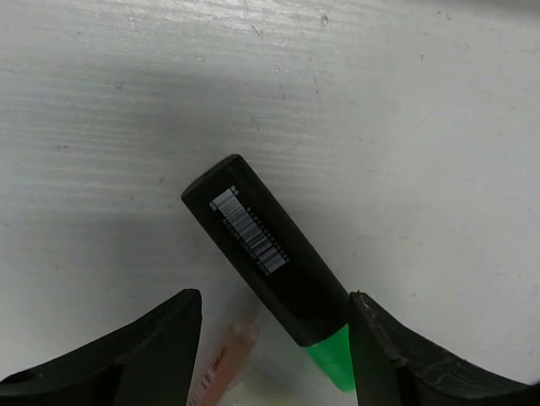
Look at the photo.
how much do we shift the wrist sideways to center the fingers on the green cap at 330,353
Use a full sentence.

Laterally, the green cap at 330,353 lies away from the gripper tips by 2.2 centimeters right.

